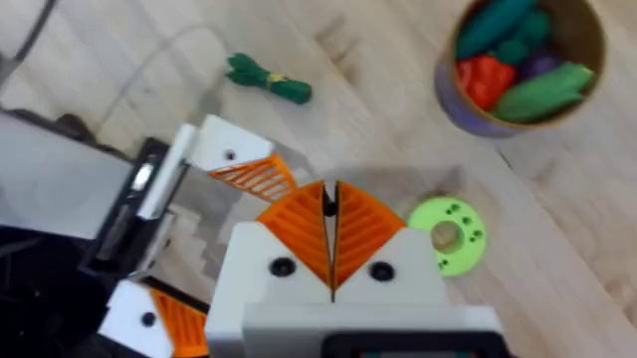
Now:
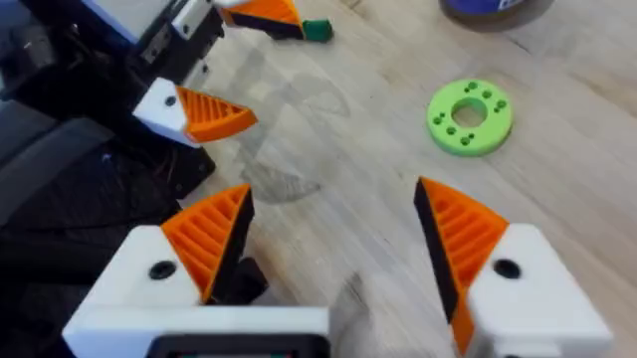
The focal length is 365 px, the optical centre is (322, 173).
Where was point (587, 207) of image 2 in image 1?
[523, 332]
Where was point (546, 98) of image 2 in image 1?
[516, 224]
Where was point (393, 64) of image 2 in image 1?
[376, 151]
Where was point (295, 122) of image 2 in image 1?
[261, 203]
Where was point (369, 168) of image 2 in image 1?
hidden
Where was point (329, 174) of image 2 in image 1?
hidden
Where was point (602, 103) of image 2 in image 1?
[560, 238]
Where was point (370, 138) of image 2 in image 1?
hidden
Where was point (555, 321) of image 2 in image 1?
out of view
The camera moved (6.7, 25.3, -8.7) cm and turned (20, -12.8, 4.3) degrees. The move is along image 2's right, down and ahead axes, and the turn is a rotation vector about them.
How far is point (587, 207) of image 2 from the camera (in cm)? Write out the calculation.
In image 1: (523, 332)
Lens distortion: small
Without the rotation = (523, 332) rotated by (-20, 12.8, -4.3) degrees = (759, 552)
Disparity in y = 552 - 207 = 345 px
Pixels from centre = 552 - 173 = 379 px
Depth = (focal length * move down - pixels from centre * move ahead) / disparity = (365 * 25.3 - 379 * (-8.7)) / 345 = (9234.5 - (-3297.3)) / 345 = 12531.8 / 345 = 36.3 cm
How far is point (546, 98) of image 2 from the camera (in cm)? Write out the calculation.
In image 1: (516, 224)
Lens distortion: small
Without the rotation = (516, 224) rotated by (-20, 12.8, -4.3) degrees = (684, 367)
Disparity in y = 367 - 98 = 269 px
Pixels from centre = 367 - 173 = 194 px
Depth = (focal length * move down - pixels from centre * move ahead) / disparity = (365 * 25.3 - 194 * (-8.7)) / 269 = (9234.5 - (-1687.8)) / 269 = 10922.3 / 269 = 40.6 cm
